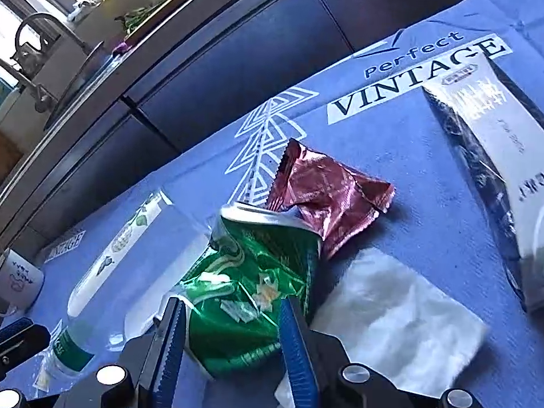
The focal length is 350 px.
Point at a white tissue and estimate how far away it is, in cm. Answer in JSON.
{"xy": [396, 325], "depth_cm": 14.8}
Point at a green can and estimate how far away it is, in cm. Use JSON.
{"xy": [259, 258], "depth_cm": 18.3}
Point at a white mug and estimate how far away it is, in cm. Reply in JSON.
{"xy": [14, 278], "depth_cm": 52.9}
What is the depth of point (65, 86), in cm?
99.7
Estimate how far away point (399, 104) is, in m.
0.24
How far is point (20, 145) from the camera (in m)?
1.14
